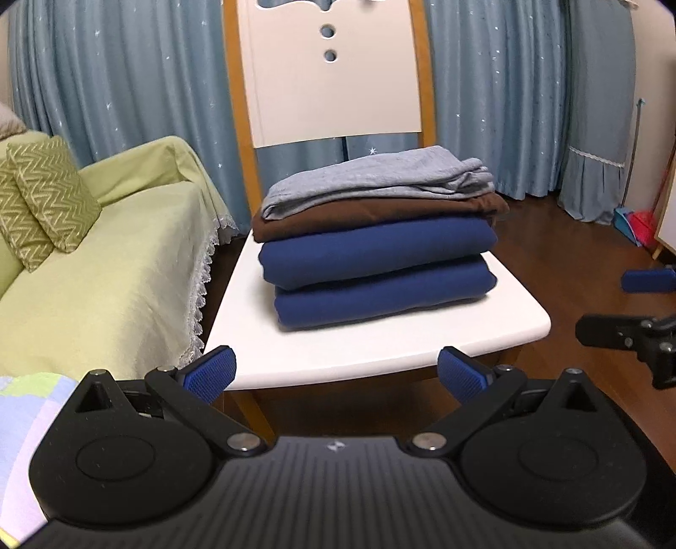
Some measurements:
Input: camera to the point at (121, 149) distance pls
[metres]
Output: Roughly 0.97m from the viewpoint.
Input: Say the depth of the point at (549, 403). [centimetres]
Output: Maybe 7cm.
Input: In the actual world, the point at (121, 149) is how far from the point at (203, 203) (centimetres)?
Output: It comes to 53cm.
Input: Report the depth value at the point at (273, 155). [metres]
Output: 1.12m.
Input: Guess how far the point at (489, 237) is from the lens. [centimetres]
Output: About 29cm.
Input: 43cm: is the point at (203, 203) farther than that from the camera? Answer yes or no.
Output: yes
